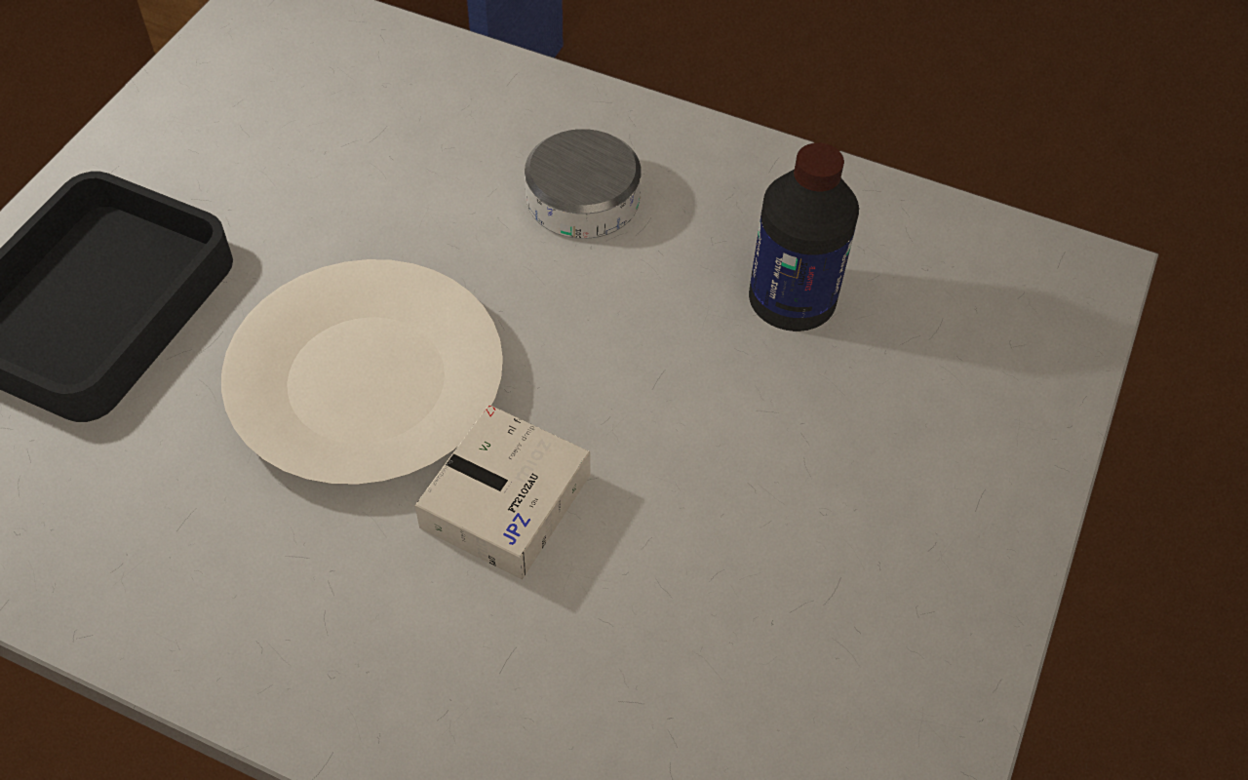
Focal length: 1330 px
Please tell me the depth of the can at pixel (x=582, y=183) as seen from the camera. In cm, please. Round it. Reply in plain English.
As far as I can tell, the can at pixel (x=582, y=183) is 95 cm from the camera.
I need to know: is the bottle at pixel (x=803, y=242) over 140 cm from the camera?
Nope
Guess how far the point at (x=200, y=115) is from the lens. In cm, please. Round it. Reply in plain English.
The estimated depth of the point at (x=200, y=115) from the camera is 103 cm.
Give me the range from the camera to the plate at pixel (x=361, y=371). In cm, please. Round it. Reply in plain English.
The depth of the plate at pixel (x=361, y=371) is 89 cm.
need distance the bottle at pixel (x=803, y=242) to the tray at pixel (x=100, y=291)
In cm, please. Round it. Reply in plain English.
The actual distance between the bottle at pixel (x=803, y=242) and the tray at pixel (x=100, y=291) is close to 49 cm.
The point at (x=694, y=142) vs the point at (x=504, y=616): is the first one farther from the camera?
Yep
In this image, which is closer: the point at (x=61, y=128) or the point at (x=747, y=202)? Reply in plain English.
Between the point at (x=61, y=128) and the point at (x=747, y=202), the one more in the foreground is the point at (x=747, y=202).
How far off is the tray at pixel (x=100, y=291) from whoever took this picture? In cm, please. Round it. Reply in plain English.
The tray at pixel (x=100, y=291) has a depth from the camera of 92 cm.
